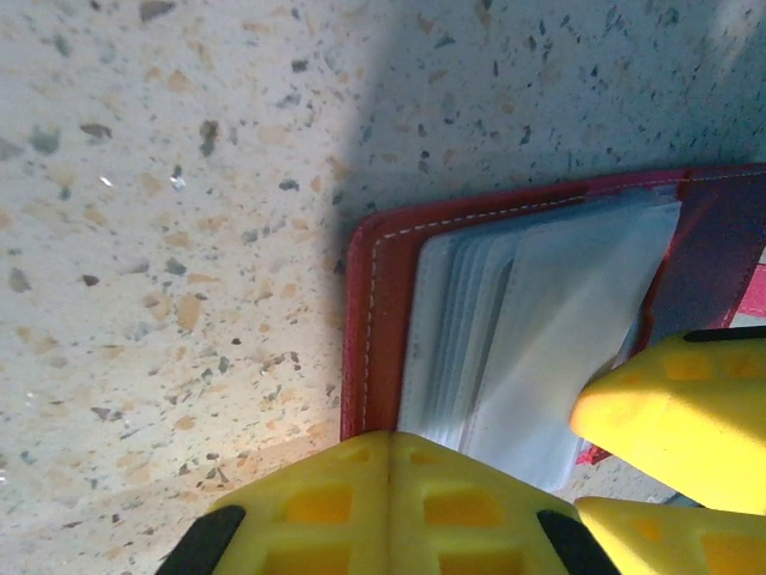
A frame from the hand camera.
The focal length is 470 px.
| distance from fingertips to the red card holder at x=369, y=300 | 0.035 meters |
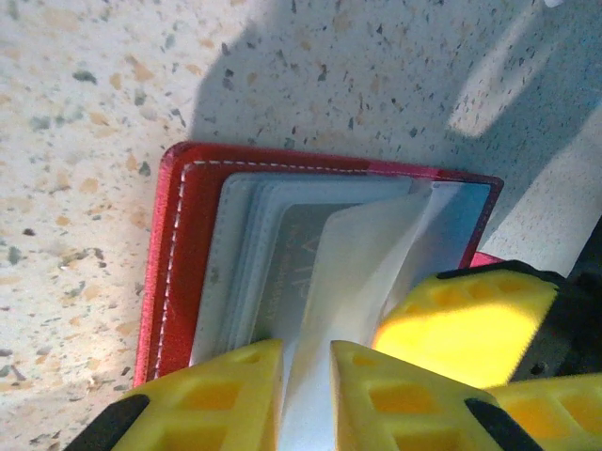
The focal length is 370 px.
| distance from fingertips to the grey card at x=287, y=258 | 0.029 meters |
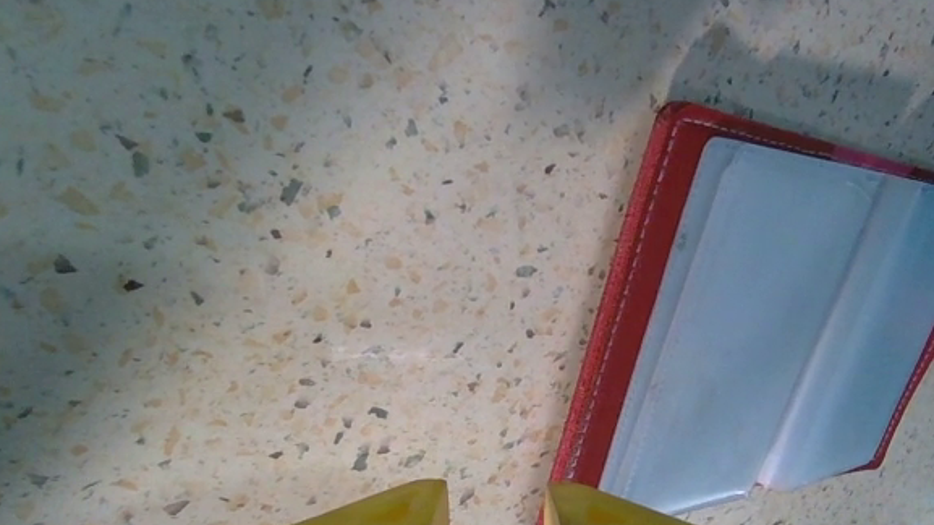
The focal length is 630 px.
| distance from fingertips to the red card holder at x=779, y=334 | 0.100 meters |
